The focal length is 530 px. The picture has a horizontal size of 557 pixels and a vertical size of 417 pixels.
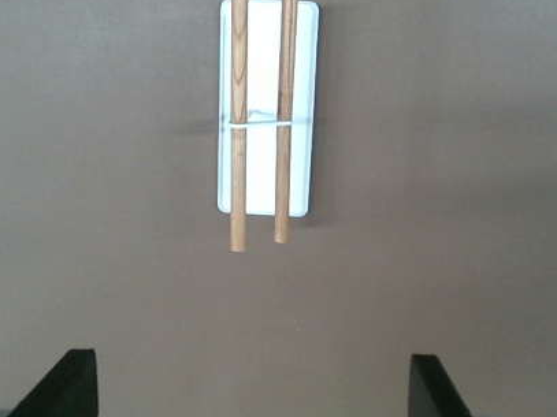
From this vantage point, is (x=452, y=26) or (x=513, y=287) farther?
(x=513, y=287)

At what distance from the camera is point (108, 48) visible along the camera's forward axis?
585 millimetres

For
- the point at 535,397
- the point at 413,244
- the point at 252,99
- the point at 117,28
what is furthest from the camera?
the point at 535,397

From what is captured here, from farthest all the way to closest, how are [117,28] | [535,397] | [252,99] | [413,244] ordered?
1. [535,397]
2. [413,244]
3. [117,28]
4. [252,99]

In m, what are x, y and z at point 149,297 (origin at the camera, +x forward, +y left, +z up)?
(0.668, 0.160, -0.110)

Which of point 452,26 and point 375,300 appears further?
point 375,300

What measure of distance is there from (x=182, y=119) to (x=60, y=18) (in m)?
0.173

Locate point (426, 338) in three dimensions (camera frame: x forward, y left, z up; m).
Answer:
(0.662, -0.184, -0.161)

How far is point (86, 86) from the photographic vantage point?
0.599 meters

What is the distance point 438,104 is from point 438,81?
0.026 m

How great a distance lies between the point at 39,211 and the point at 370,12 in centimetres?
45.1

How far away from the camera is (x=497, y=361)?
0.665 metres

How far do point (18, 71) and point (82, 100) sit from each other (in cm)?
7.9

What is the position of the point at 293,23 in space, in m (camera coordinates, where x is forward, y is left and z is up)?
(0.475, -0.014, 0.168)

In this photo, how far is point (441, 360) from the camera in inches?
26.33

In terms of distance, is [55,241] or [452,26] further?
[55,241]

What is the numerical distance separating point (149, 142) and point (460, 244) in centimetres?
38.3

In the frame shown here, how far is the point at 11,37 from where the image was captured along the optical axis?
1.928ft

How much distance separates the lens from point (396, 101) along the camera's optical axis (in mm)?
584

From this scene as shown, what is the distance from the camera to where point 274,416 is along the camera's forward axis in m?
0.705

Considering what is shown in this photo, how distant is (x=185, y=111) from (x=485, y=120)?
0.337 metres

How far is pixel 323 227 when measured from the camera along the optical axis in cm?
63.0

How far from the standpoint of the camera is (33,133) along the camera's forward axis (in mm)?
617
